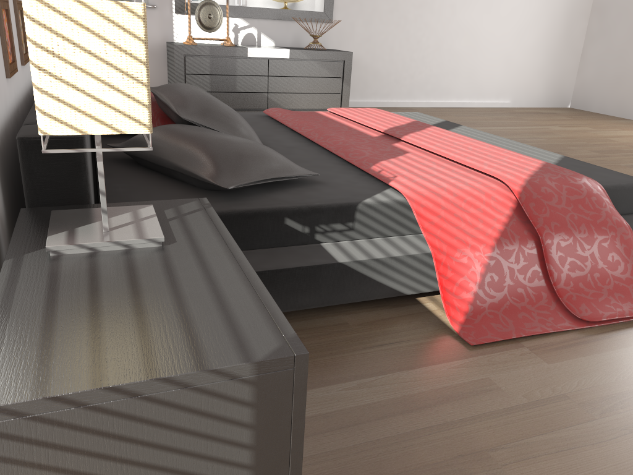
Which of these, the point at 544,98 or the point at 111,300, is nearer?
the point at 111,300

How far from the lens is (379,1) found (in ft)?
19.1

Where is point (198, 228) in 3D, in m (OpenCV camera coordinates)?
(-0.24, -0.02, 1.12)

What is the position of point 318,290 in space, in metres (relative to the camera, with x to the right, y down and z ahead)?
(0.00, 0.15, 1.59)

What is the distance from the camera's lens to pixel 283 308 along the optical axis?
62.0 inches

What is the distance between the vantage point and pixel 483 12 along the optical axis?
6.31 metres

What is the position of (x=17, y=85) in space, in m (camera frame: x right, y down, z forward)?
(-0.91, -0.46, 1.67)

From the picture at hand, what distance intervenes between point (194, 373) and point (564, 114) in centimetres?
691

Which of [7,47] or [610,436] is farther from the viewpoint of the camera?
[7,47]

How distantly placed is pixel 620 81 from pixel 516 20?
1.44 meters

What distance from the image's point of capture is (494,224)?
181 centimetres

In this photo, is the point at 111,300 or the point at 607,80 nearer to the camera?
the point at 111,300

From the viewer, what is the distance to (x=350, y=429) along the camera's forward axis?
3.96 ft

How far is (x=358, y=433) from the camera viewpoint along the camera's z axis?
1.20 m

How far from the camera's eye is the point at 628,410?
1.33 metres

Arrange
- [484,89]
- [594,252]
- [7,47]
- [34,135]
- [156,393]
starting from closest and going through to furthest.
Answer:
[156,393] → [34,135] → [7,47] → [594,252] → [484,89]

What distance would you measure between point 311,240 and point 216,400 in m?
1.05

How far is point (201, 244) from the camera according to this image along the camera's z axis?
1046mm

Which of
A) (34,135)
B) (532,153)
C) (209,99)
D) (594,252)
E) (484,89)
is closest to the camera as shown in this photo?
(34,135)

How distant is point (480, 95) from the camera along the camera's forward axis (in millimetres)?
6701

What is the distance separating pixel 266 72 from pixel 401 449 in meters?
4.44

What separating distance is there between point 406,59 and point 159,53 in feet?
8.84

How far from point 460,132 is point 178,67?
278 cm
